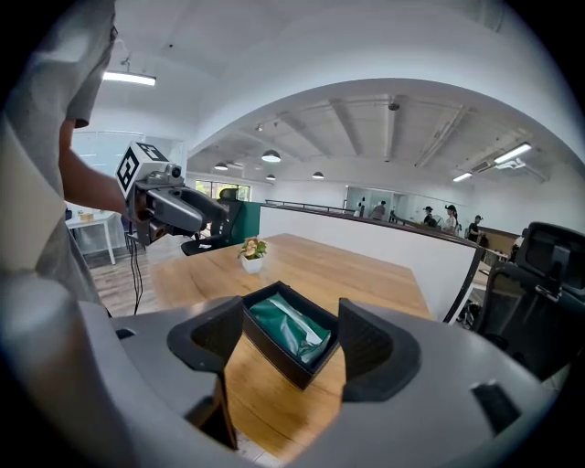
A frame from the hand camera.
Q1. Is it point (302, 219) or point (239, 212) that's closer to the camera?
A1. Point (302, 219).

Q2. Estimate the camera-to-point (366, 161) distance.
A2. 540 centimetres.

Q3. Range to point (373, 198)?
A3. 567 centimetres.

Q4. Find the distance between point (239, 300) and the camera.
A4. 8 centimetres.

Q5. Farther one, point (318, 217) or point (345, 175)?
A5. Point (345, 175).

